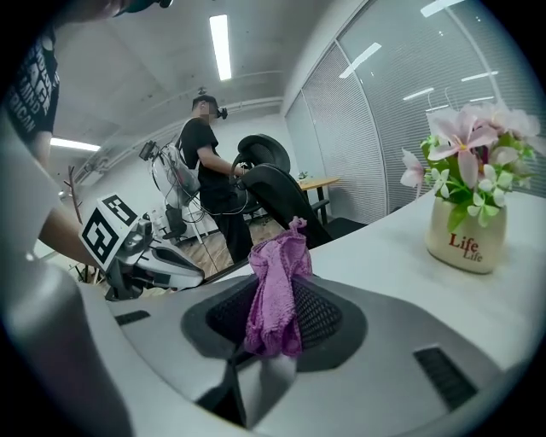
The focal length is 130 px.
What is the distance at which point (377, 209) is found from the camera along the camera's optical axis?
1300mm

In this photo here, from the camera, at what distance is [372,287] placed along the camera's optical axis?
131 millimetres

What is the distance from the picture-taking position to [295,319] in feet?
0.295

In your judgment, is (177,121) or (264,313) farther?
(177,121)

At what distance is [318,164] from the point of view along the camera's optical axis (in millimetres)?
2233

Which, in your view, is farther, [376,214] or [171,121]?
[171,121]

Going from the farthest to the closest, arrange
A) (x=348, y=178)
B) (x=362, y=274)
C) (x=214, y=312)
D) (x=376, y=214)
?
1. (x=348, y=178)
2. (x=376, y=214)
3. (x=362, y=274)
4. (x=214, y=312)

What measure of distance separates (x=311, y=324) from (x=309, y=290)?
0.089 feet

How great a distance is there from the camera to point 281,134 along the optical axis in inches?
124.03

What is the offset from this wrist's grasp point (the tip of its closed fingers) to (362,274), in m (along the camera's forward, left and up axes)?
(0.050, -0.133, -0.033)

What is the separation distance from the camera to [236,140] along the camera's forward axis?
9.770 feet

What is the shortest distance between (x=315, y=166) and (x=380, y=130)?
58.25 inches

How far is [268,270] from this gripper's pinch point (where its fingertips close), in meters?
0.005

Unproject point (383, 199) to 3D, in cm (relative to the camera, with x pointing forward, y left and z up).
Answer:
(118.0, -120.0, 17.7)

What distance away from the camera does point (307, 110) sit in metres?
1.905

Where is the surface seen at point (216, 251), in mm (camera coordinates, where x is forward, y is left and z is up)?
(2279, 1119, -687)

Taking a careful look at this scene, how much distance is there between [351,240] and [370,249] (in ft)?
0.145

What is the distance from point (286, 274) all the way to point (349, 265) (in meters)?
0.135

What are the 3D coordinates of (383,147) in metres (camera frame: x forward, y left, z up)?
(0.968, -1.074, 0.675)

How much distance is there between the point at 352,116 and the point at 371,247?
66.96 inches

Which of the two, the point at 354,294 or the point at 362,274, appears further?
the point at 362,274

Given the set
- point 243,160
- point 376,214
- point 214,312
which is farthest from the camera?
point 376,214

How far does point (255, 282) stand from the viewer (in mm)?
98

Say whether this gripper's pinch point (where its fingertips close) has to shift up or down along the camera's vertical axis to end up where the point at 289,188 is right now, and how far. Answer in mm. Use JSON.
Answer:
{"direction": "up", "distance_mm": 109}

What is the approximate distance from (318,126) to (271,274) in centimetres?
239.2

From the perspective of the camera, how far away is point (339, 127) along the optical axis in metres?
1.416

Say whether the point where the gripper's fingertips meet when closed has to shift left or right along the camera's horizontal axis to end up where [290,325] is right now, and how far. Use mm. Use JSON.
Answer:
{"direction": "right", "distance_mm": 20}
